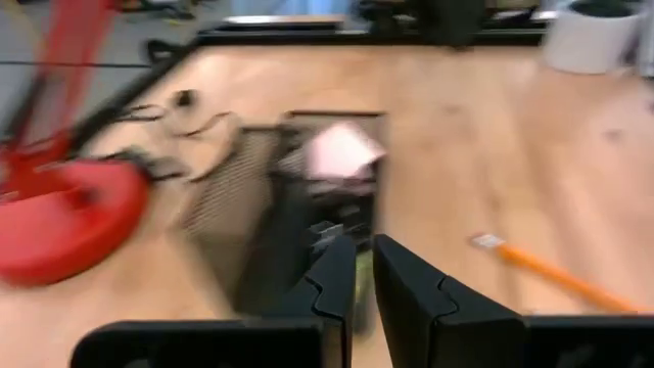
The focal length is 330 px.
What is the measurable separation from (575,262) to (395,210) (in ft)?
0.484

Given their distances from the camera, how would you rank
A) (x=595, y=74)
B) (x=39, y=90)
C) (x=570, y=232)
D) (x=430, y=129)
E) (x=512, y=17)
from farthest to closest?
(x=512, y=17) > (x=595, y=74) > (x=430, y=129) > (x=570, y=232) > (x=39, y=90)

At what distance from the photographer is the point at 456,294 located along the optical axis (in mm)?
65

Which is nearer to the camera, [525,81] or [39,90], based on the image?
[39,90]

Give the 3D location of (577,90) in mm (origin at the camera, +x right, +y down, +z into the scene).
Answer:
(341, -133, 450)

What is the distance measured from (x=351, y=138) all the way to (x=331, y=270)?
10.21 inches

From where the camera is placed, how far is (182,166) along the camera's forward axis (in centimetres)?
38.5

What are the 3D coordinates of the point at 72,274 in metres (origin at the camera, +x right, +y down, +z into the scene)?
(-0.219, 0.074, 0.279)

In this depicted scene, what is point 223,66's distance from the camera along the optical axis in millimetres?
590

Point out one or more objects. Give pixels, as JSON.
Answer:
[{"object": "black mesh organizer", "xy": [255, 204]}]

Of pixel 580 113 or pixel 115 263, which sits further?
pixel 580 113

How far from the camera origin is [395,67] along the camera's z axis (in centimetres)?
53.7

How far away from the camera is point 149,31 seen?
3350 millimetres

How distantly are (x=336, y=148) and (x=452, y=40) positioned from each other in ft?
1.274

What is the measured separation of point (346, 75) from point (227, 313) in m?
0.408

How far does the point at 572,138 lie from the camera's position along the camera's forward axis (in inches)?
14.68

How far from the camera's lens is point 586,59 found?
45.4cm

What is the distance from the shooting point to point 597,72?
46.3 cm
